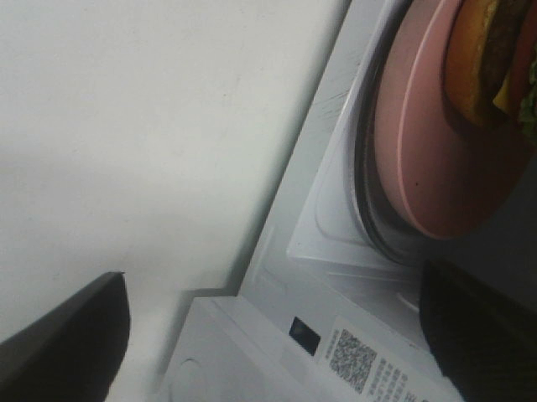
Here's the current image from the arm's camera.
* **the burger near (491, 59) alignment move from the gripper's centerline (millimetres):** 145 right, then 52 up
